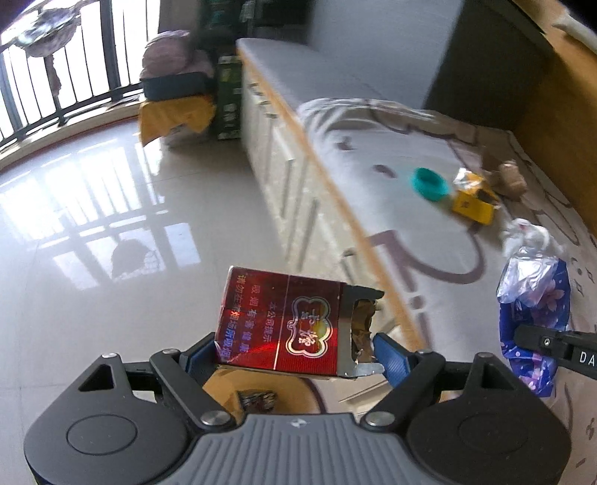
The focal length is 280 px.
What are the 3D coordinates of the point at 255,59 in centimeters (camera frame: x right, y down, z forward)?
(-11.6, -58.3, 59.6)

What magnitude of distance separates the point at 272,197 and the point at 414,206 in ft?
1.961

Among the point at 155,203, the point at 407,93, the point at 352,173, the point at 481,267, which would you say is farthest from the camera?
the point at 155,203

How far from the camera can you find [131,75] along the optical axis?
3.828 ft

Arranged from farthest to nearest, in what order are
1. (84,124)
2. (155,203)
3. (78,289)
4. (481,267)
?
(84,124), (155,203), (78,289), (481,267)

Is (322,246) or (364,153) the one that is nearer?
(364,153)

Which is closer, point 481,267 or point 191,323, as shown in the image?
point 481,267

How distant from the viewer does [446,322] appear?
0.218m

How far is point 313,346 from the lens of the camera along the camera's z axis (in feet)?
0.416

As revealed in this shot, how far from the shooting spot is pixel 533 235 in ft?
0.833

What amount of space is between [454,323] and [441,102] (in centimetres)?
44.5

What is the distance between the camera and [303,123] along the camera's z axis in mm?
375

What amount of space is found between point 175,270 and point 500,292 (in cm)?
84.8

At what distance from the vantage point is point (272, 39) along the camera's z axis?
0.781 m

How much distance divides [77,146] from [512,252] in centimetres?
198.8

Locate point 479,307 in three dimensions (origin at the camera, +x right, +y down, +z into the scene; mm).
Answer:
(177, 34, 228)

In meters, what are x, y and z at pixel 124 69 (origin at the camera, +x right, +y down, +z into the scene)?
(-1.052, -1.235, 1.112)

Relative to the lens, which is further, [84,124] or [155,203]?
[84,124]

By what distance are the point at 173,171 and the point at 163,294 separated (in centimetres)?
61.7

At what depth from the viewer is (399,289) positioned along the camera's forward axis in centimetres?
25.0

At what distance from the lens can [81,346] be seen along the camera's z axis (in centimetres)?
63.3

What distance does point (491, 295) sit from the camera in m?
0.239

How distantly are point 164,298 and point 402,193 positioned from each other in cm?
71.8
